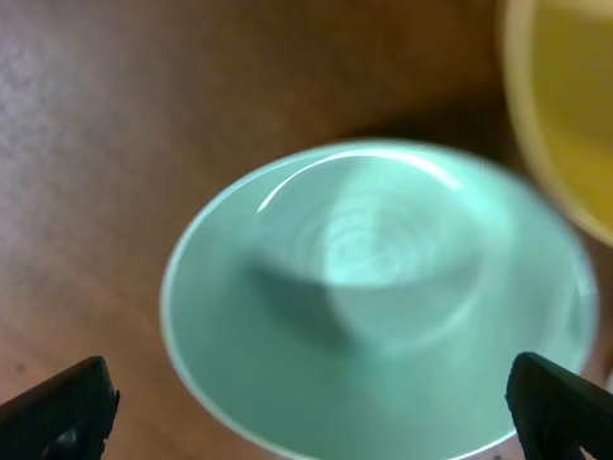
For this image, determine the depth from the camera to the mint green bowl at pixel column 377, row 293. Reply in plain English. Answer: Looking through the camera, the mint green bowl at pixel column 377, row 293 is about 16.6cm away.
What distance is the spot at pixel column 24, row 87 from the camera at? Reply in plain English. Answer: Looking through the camera, the spot at pixel column 24, row 87 is about 14.5cm away.
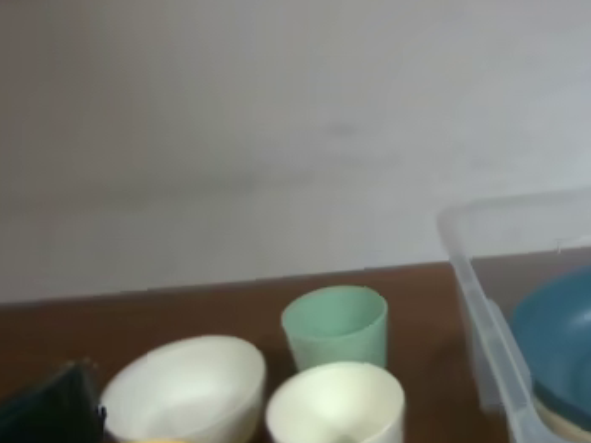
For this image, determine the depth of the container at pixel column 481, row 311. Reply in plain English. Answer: Looking through the camera, the container at pixel column 481, row 311 is about 28.9cm away.
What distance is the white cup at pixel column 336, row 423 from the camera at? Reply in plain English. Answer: Looking through the camera, the white cup at pixel column 336, row 423 is about 35.4cm away.
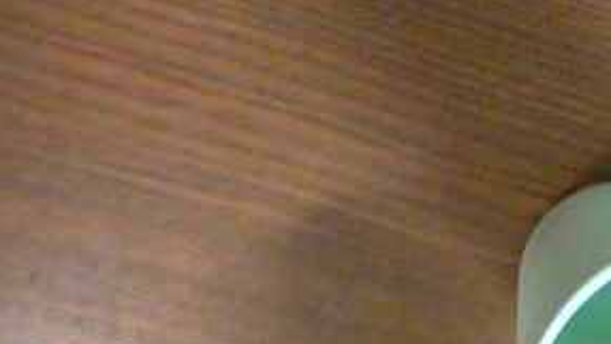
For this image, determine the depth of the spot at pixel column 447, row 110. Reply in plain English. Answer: Looking through the camera, the spot at pixel column 447, row 110 is about 19.7cm away.
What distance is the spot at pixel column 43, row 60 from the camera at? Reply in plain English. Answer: Looking through the camera, the spot at pixel column 43, row 60 is about 21.6cm away.
